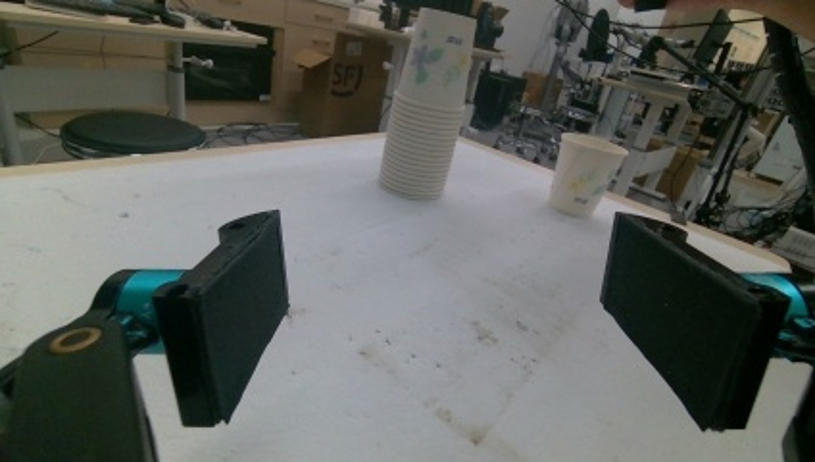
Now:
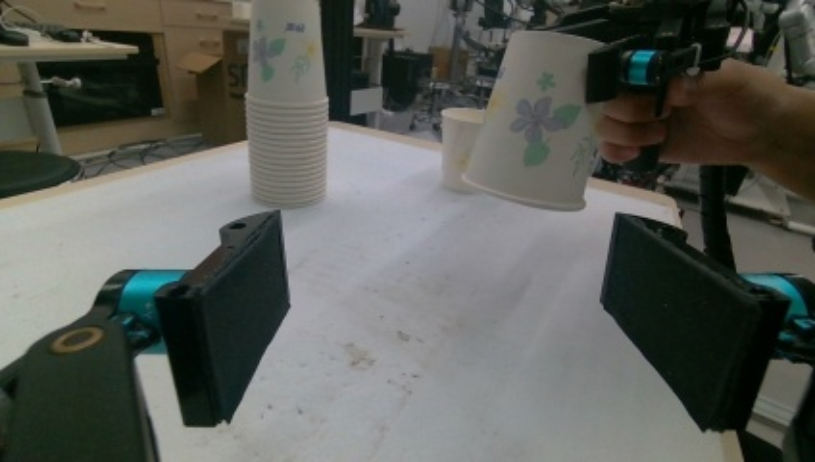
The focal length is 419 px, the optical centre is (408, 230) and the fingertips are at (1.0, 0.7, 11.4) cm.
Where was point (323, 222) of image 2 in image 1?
[443, 216]
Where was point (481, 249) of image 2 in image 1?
[589, 267]
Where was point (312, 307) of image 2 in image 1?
[440, 285]
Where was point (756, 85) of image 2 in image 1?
out of view
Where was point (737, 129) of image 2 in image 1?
out of view
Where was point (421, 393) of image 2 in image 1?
[541, 375]
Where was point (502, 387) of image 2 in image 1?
[612, 387]
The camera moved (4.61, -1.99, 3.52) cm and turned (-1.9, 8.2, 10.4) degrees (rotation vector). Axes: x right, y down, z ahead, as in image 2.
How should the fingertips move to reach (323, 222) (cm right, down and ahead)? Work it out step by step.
Match in image 1: (443, 216)
Lens distortion: small
Corrected for the turn = (443, 216) rotated by (1.9, -8.2, -10.4) degrees = (379, 201)
Shift in x = 379 - 323 = 56 px
Pixels from centre = 379 - 408 = -29 px
Depth = (focal length * move right - pixels from centre * move ahead) / shift = (419 * 4.61 - (-29) * 3.52) / 56 = (1931.59 - (-102.08)) / 56 = 2033.67 / 56 = 36.3 cm
Right of the camera = (x - centre x) * depth / focal length = (323 - 408) * 36.3 / 419 = -7.4 cm
Down from the camera = (y - centre y) * depth / focal length = (222 - 230) * 36.3 / 419 = -0.7 cm
Offset = (right, down, depth) - fingertips = (-7.4, -0.7, 36.3) - (1.0, 0.7, 11.4) = (-8.4, -1.4, 24.9) cm
Would closing now pinch that exact spot? no
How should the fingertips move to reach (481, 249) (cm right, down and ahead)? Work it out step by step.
Match in image 1: (589, 267)
Lens distortion: small
Corrected for the turn = (589, 267) rotated by (1.9, -8.2, -10.4) degrees = (524, 225)
Shift in x = 524 - 481 = 43 px
Pixels from centre = 524 - 408 = 116 px
Depth = (focal length * move right - pixels from centre * move ahead) / shift = (419 * 4.61 - 116 * 3.52) / 43 = (1931.59 - 408.32) / 43 = 1523.27 / 43 = 35.4 cm
Right of the camera = (x - centre x) * depth / focal length = (481 - 408) * 35.4 / 419 = 6.2 cm
Down from the camera = (y - centre y) * depth / focal length = (249 - 230) * 35.4 / 419 = 1.6 cm
Offset = (right, down, depth) - fingertips = (6.2, 1.6, 35.4) - (1.0, 0.7, 11.4) = (5.2, 0.9, 24.0) cm
Would closing now pinch that exact spot? no
